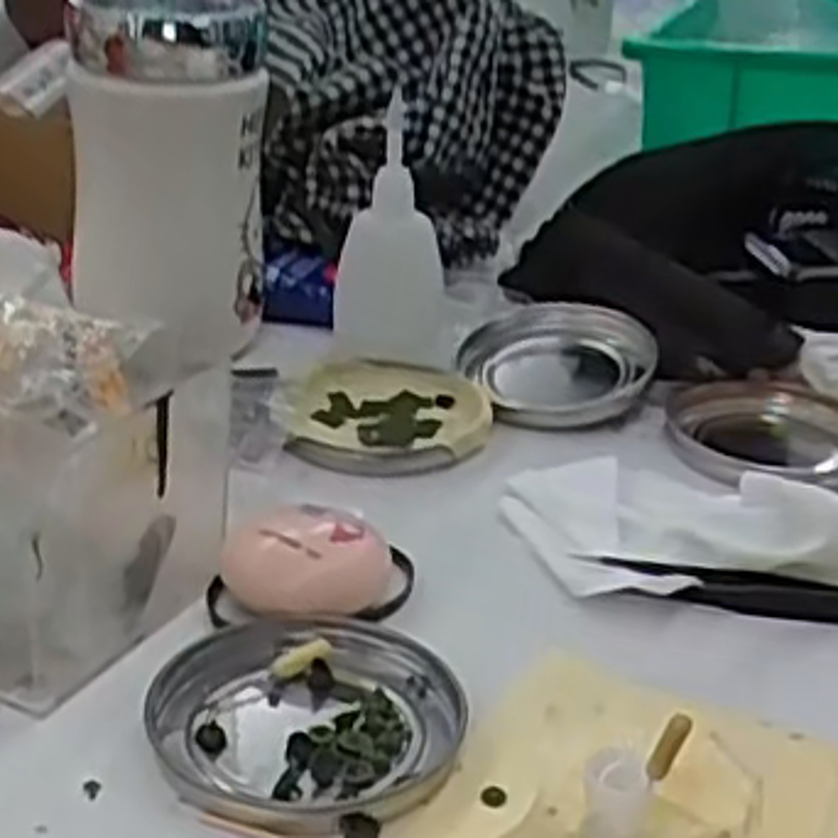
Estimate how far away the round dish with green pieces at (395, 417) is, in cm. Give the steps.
Endpoints: (272, 407), (493, 425)
Physical span ≈ 8.2 cm
Span in the image = √((493 - 272)² + (425 - 407)²) = 222 px
Focal length ≈ 1420 px
Distance from the camera = focal length · physical span / span in the image = 1420 · 8.2 / 222 = 52.5 cm
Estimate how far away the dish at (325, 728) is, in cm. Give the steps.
Endpoints: (142, 718), (469, 718)
Physical span ≈ 8.4 cm
Span in the image = 469 - 142 = 327 px
Distance from the camera = focal length · physical span / span in the image = 1420 · 8.4 / 327 = 36.5 cm
